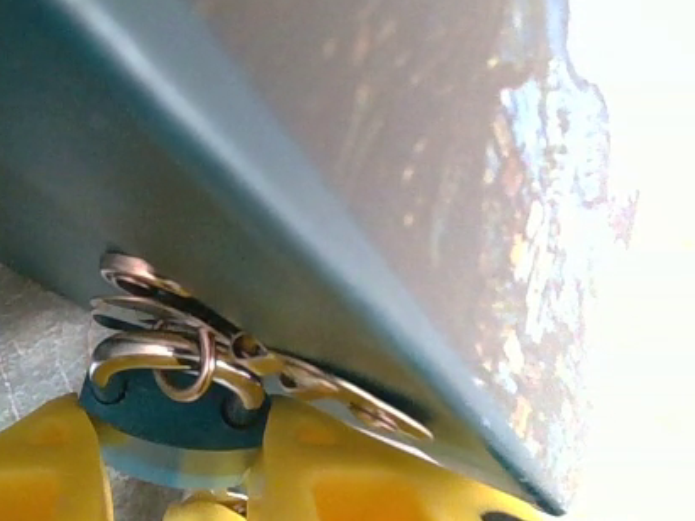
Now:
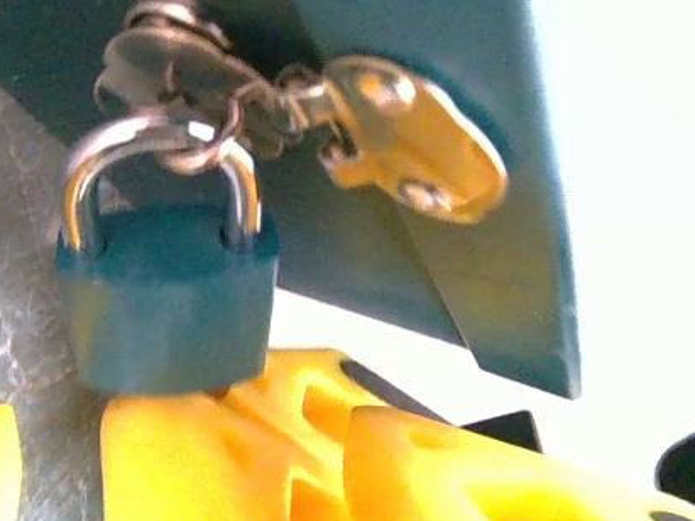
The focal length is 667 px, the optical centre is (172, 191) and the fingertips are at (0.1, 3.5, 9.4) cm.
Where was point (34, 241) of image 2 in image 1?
[10, 402]
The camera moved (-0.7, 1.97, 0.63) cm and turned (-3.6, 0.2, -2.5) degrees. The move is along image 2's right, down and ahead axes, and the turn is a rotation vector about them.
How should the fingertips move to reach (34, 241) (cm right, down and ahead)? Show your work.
Match in image 1: (10, 402)
Lens distortion: small
Without the rotation = (10, 402) rotated by (3.6, -0.2, 2.5) degrees = (2, 350)
Shift in y = 350 − 241 = 109 px
Pixels from centre = 350 − 191 = 159 px
Depth = (focal length × move down − pixels from centre × move ahead) / shift = (667 × 1.97 − 159 × 0.63) / 109 = (1313.99 − 100.17) / 109 = 1213.82 / 109 = 11.1 cm
Right of the camera = (x − centre x) × depth / focal length = (34 − 172) × 11.1 / 667 = -2.3 cm
Down from the camera = (y − centre y) × depth / focal length = (241 − 191) × 11.1 / 667 = 0.8 cm
Offset = (right, down, depth) − fingertips = (-2.3, 0.8, 11.1) − (0.1, 3.5, 9.4) = (-2.4, -2.7, 1.7) cm
Between the fingers? no
